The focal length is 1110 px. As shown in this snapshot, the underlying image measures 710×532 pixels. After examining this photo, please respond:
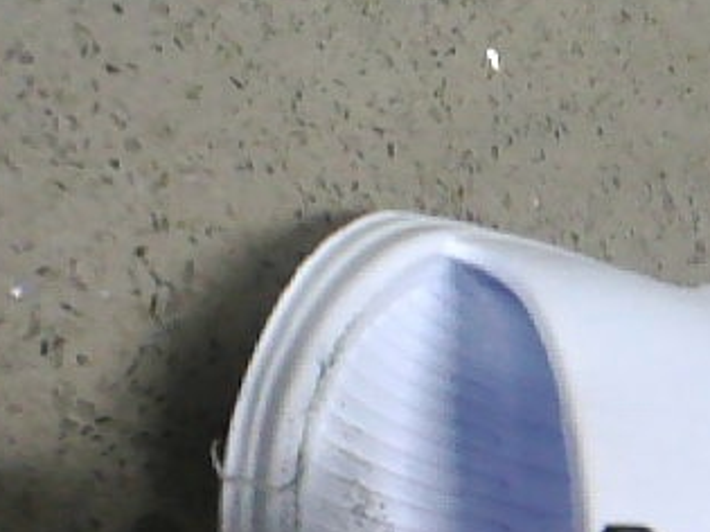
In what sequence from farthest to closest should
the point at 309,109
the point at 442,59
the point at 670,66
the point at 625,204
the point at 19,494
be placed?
the point at 670,66, the point at 625,204, the point at 442,59, the point at 309,109, the point at 19,494

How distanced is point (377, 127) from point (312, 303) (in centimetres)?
6.9

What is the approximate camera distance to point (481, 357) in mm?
189

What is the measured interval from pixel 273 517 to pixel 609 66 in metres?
0.18

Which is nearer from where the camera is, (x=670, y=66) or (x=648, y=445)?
(x=648, y=445)

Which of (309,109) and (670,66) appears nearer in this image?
(309,109)

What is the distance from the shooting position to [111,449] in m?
0.17

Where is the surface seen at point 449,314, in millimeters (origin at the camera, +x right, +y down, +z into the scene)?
(16, 8, 191)

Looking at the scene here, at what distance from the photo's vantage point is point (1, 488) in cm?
15.5

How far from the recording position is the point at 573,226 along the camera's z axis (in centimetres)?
25.9

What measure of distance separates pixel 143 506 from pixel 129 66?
7.3 cm

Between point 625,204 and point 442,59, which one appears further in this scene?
point 625,204

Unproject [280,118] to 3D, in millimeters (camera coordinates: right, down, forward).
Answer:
(-14, -28, 209)

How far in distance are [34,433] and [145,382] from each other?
20mm

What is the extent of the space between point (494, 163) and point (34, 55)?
0.349 feet

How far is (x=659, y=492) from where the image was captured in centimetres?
17.3

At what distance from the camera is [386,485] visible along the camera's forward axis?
17.3 cm

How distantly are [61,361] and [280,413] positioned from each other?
0.118 feet

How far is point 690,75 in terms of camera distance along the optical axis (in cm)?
31.5

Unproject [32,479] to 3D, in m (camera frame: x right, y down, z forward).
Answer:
(-0.045, 0.030, 0.158)

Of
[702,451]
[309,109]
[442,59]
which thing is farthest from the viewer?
[442,59]

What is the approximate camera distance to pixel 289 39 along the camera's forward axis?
8.50 inches

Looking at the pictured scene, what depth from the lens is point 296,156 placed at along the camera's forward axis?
0.21 metres
